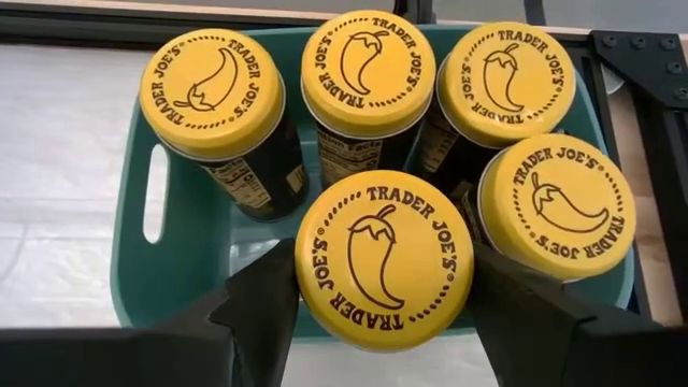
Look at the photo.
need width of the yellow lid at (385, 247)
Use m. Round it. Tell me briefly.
About 0.05 meters.

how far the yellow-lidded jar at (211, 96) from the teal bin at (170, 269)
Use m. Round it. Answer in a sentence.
It comes to 0.09 meters.

